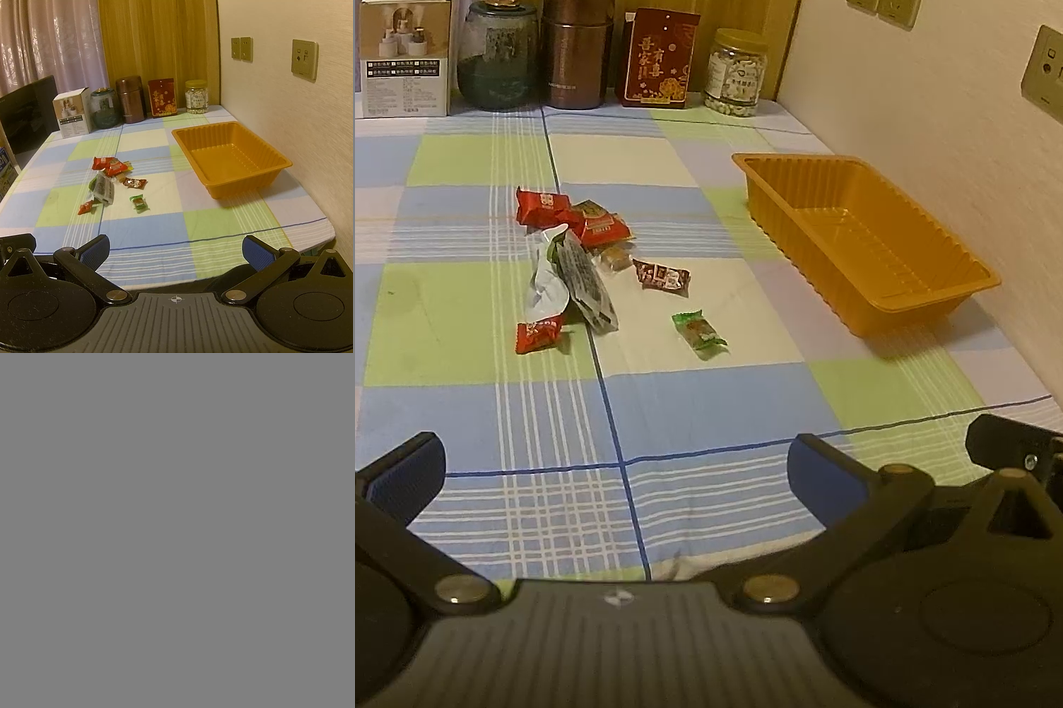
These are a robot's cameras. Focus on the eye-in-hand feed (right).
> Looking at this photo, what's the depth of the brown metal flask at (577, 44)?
approximately 0.666 m
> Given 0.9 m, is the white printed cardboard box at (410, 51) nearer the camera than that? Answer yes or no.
yes
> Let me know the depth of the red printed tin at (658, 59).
approximately 0.732 m
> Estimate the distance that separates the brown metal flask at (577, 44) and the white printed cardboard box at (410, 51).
approximately 0.248 m
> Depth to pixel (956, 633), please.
approximately 0.053 m
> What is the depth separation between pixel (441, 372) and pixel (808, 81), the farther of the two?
approximately 0.505 m
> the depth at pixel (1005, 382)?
approximately 0.497 m
